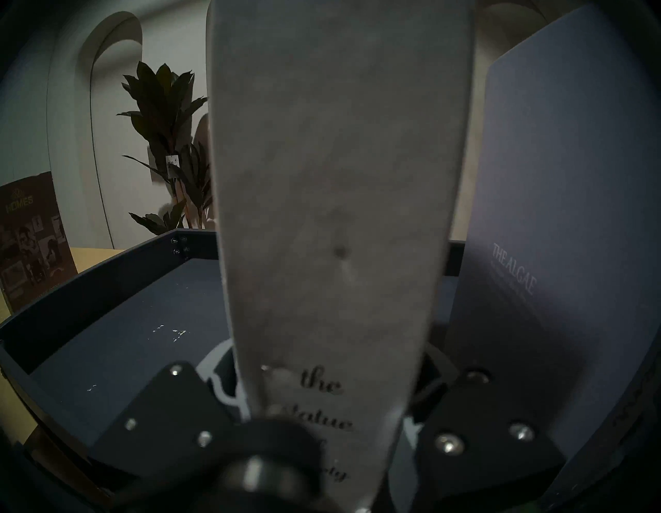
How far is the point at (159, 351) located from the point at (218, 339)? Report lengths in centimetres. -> 6.0cm
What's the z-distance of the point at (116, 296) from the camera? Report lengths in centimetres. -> 30.9cm
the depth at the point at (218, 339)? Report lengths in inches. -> 10.1in
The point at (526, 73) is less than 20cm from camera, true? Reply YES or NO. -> YES
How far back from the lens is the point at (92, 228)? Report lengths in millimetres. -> 1786mm
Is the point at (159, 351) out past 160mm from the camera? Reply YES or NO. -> YES
